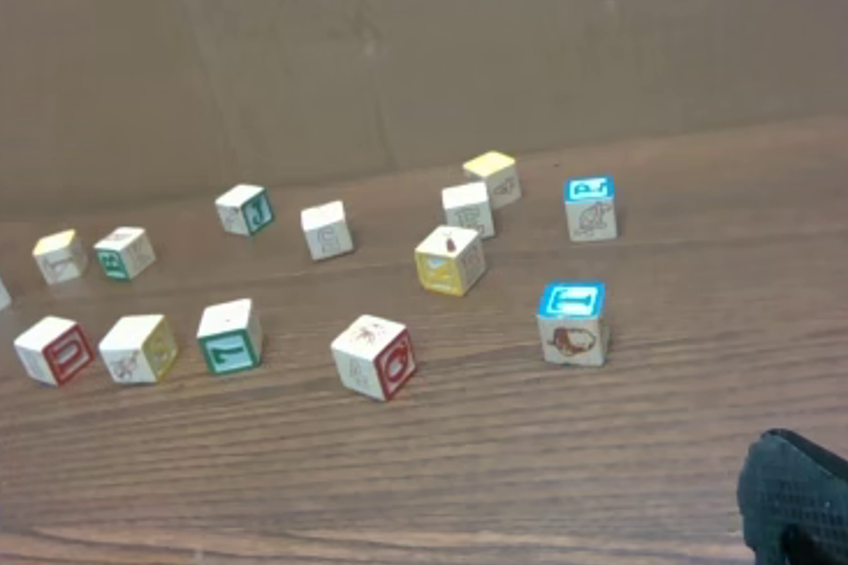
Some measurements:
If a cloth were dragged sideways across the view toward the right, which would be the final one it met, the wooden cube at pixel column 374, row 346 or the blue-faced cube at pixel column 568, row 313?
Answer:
the blue-faced cube
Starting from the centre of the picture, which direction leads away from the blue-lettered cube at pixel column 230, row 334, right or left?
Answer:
right
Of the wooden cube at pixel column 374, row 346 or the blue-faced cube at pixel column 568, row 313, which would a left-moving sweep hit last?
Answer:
the wooden cube
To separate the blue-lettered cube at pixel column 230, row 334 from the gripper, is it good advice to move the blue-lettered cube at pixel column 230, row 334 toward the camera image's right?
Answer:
no
